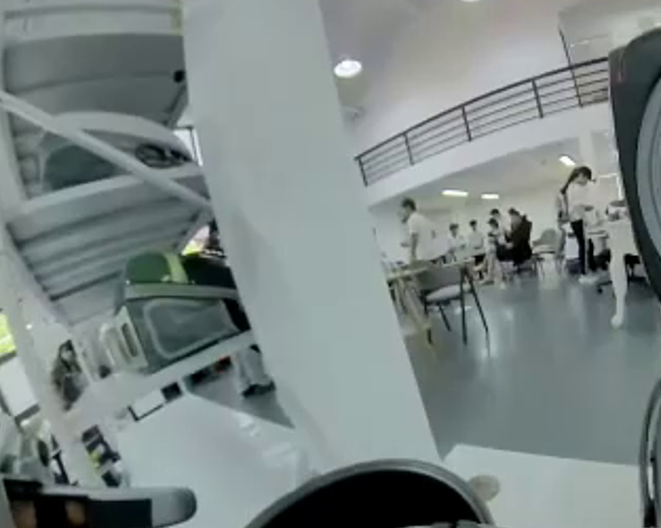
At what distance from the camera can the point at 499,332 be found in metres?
2.443

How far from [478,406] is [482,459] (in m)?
1.336

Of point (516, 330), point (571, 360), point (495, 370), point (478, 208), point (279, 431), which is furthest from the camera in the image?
point (478, 208)

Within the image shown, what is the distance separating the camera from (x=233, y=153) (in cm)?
66.0

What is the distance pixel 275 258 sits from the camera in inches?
24.23

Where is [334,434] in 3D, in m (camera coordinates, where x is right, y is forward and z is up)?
(-0.009, 0.615, -0.345)

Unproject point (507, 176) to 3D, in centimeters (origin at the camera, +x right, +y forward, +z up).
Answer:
(291.7, 516.8, 171.0)

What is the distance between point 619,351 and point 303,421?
1.947 metres

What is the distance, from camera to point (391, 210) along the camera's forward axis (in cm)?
655.5

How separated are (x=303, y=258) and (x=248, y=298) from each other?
18.2 centimetres

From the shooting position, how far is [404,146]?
21.152ft

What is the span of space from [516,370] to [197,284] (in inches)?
71.95

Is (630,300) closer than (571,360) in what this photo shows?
No

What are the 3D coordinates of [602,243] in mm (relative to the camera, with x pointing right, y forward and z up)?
(3099, 2965, 475)

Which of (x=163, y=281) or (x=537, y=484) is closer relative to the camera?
(x=537, y=484)

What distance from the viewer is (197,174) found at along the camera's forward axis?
0.828 meters

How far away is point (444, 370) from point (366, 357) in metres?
1.725

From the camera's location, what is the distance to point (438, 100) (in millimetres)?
5777

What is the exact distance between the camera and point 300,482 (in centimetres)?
75.3

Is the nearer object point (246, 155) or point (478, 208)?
point (246, 155)

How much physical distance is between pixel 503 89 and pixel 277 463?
6.118 meters

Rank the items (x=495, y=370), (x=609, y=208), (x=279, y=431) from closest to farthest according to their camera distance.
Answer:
(x=279, y=431) < (x=495, y=370) < (x=609, y=208)

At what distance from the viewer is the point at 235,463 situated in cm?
102.7
